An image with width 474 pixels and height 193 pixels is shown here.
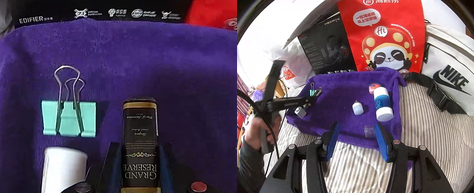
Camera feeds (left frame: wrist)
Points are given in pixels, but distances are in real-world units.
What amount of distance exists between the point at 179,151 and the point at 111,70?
0.308ft

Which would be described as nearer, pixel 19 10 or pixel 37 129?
pixel 37 129

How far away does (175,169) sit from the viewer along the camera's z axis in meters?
0.09

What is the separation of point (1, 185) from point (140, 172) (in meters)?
0.09

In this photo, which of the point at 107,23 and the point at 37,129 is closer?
the point at 37,129

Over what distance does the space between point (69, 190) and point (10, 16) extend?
0.21m

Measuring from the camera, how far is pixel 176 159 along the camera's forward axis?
9.8cm

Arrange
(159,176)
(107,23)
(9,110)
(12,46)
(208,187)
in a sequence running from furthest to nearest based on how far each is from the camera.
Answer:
(107,23) → (12,46) → (9,110) → (159,176) → (208,187)

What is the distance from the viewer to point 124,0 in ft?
0.66

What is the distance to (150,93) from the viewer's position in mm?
180

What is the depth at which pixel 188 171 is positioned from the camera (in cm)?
8.8

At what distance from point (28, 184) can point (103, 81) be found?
0.11 m

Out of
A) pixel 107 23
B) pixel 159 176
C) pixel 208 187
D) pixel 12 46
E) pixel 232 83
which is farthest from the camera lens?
pixel 232 83

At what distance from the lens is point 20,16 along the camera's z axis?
0.19 meters

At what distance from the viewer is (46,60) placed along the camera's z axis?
0.564 feet

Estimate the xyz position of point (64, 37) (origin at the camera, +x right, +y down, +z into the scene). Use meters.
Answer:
(-0.048, -0.052, 0.171)

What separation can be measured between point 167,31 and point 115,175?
0.14 m

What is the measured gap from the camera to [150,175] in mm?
110

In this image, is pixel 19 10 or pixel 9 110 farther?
pixel 19 10

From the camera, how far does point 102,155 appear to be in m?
0.15

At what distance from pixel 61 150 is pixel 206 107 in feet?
0.44

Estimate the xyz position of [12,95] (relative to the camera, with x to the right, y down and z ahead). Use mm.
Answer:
(-81, -1, 140)

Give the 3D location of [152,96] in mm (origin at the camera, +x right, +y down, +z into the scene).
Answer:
(30, 0, 179)
